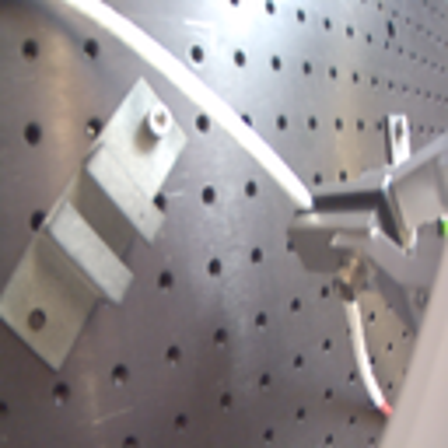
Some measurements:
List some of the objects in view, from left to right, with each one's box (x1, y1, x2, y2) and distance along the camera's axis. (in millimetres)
- metal bracket: [0, 80, 186, 371]; 106 mm
- silver screw: [147, 102, 172, 140]; 145 mm
- metal bracket: [385, 116, 410, 164]; 259 mm

